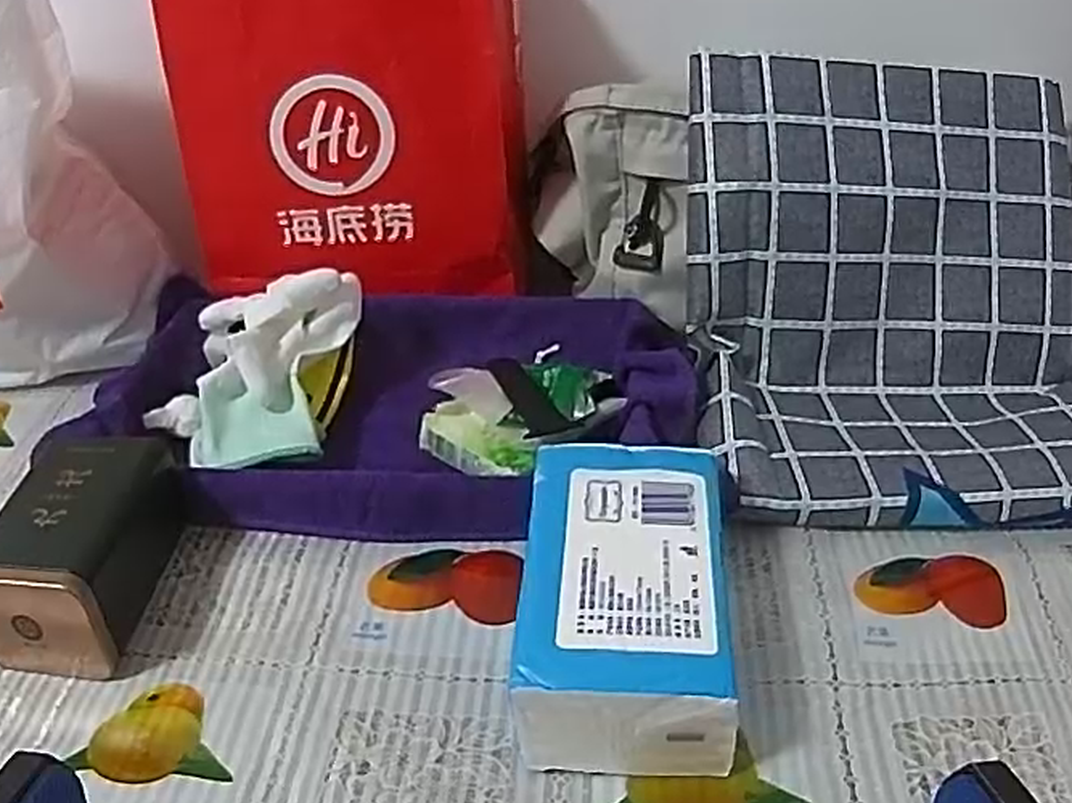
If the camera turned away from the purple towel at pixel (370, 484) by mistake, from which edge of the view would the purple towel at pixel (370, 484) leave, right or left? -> left
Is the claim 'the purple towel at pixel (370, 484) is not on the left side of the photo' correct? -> no
